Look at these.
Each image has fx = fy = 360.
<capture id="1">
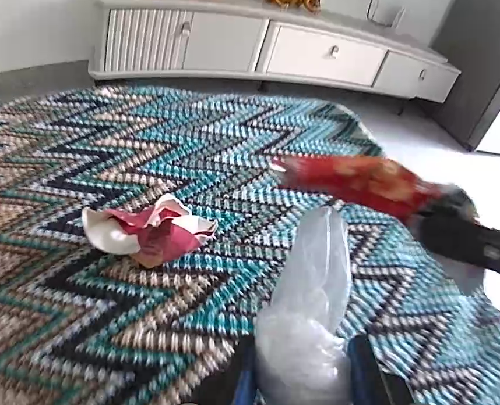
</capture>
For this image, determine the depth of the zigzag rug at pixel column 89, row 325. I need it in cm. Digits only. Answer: 15.8
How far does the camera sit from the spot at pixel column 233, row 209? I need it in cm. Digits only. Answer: 24.2
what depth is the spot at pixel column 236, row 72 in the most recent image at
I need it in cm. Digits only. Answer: 134.7
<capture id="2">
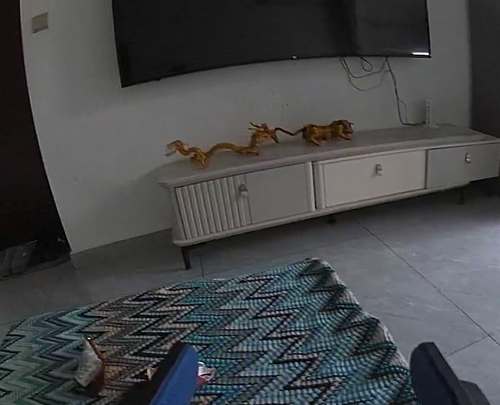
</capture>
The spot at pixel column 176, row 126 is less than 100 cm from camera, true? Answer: No.
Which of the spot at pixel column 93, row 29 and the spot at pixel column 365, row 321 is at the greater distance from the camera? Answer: spot at pixel column 93, row 29
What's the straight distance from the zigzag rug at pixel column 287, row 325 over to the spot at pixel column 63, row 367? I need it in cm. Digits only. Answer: 31.7
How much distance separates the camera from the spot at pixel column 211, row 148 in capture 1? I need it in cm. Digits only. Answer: 29.0
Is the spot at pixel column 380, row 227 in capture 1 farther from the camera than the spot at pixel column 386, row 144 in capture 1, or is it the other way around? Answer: spot at pixel column 386, row 144 in capture 1
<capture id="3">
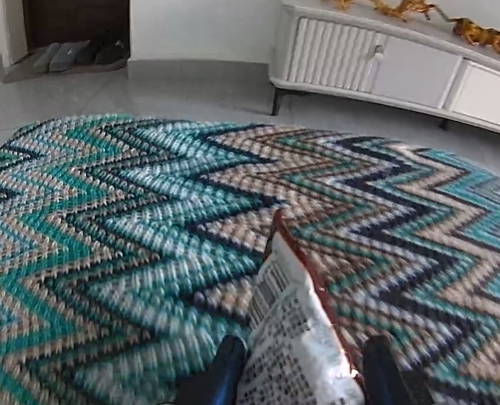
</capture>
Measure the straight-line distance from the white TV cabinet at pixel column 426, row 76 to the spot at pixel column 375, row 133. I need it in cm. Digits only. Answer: 28.7
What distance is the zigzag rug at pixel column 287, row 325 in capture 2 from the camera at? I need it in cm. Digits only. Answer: 42.9
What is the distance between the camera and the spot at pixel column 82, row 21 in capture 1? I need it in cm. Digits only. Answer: 120.1
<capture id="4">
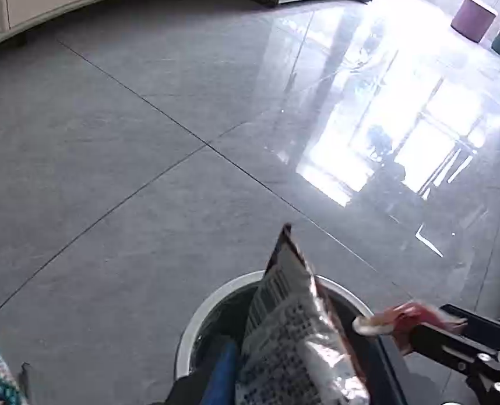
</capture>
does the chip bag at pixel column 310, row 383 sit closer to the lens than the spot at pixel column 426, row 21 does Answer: Yes.
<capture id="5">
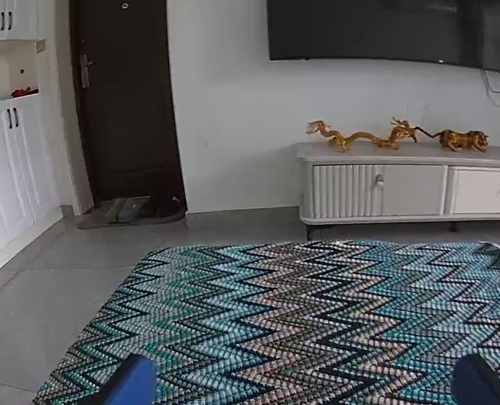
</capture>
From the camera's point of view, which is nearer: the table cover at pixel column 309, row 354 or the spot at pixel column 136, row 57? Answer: table cover at pixel column 309, row 354
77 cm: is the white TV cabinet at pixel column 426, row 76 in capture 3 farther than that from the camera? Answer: Yes.
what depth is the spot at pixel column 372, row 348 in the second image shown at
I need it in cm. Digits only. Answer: 35.8
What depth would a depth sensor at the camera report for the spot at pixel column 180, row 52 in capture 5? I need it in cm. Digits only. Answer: 161.7
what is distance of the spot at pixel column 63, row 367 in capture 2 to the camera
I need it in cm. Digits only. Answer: 40.7
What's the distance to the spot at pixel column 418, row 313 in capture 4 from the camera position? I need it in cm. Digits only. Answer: 18.9
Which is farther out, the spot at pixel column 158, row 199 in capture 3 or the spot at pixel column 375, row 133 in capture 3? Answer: spot at pixel column 375, row 133 in capture 3
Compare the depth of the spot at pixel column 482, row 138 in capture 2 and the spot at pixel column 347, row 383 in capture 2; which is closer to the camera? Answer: spot at pixel column 347, row 383 in capture 2
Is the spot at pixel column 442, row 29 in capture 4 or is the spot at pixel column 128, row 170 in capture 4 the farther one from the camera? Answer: spot at pixel column 442, row 29 in capture 4
